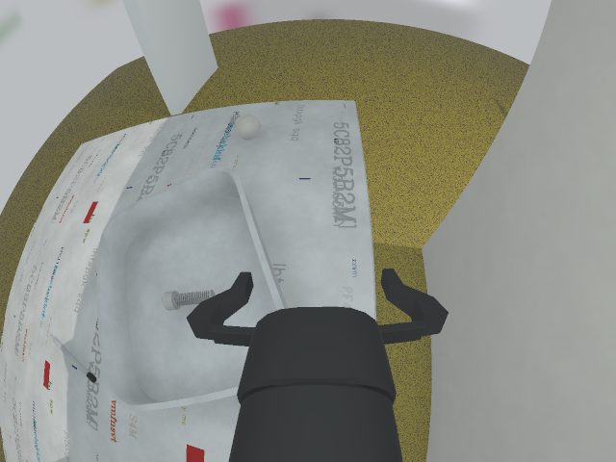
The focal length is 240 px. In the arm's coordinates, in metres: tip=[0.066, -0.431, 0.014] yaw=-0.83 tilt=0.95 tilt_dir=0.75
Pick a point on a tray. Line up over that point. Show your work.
Tray: pixel (183, 258)
Spot straight below the gripper: (317, 293)
Gap right in the image ≈ -0.144 m
Gap up in the image ≈ 0.034 m
Image right, in the arm's axes = (cos(yaw), sin(yaw)) = (cos(-0.83), sin(-0.83)) = (0.675, -0.738)
Image up, in the arm's axes = (-sin(yaw), cos(yaw)) = (0.738, 0.675)
Move = gap right · image right + gap up · image up = -0.144 · (0.675, -0.738) + 0.034 · (0.738, 0.675) = (-0.072, 0.129) m
Target = tip + move = (0.066, -0.431) + (-0.072, 0.129) = (-0.006, -0.302) m
Distance to move = √((-0.072)² + 0.129²) = 0.148 m
Lined up already (within 0.02 m)? 0.148 ≥ 0.02, so no
